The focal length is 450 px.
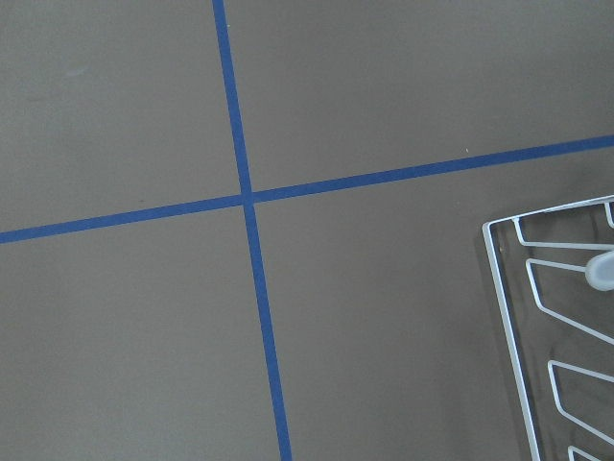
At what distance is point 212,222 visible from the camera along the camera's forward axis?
408 mm

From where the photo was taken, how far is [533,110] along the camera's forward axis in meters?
0.395

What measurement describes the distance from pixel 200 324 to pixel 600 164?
383mm

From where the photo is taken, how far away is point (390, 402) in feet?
1.293

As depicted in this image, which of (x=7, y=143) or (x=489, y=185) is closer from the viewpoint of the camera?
(x=489, y=185)

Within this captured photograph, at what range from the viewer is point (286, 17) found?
0.410 m

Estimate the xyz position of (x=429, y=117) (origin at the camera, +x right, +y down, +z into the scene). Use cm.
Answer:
(11.0, -10.3, 40.0)

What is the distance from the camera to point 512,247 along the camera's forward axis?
0.391 meters

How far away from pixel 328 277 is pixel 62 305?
248 mm

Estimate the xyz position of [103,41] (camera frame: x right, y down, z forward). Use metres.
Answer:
(-0.193, -0.180, 0.420)

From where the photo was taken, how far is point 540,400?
38.6 centimetres

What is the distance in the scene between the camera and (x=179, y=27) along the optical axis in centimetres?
41.6

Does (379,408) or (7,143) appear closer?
(379,408)

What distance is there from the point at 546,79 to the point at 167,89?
34.3 centimetres

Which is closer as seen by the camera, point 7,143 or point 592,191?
point 592,191

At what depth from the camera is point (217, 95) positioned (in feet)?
1.350

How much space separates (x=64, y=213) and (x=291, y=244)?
0.705 ft

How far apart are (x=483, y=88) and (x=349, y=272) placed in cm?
20.2

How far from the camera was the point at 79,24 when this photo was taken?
1.383ft

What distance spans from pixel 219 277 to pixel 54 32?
11.13 inches

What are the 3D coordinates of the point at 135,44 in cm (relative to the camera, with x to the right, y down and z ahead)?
(-16.1, -17.6, 41.8)
